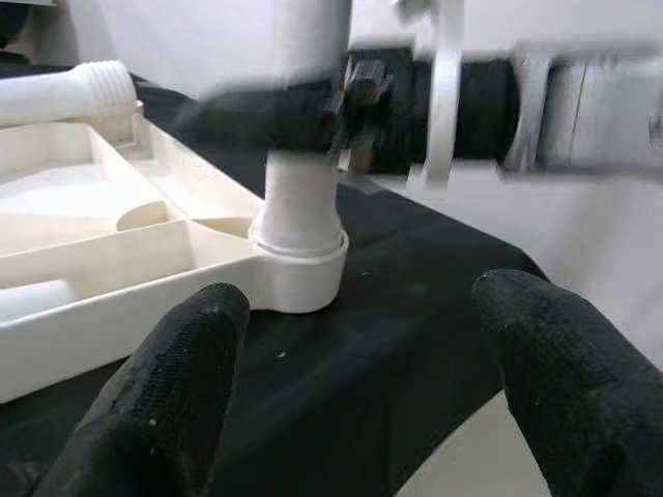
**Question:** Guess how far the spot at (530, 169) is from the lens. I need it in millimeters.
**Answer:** 180 mm

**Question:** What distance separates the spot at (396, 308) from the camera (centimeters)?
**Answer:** 26.5 cm

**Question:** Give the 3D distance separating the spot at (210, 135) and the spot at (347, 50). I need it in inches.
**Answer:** 2.7 in

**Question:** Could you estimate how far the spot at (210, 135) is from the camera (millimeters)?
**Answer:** 179 mm

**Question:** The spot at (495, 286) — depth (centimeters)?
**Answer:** 9.2 cm

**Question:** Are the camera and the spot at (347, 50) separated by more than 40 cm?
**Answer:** no

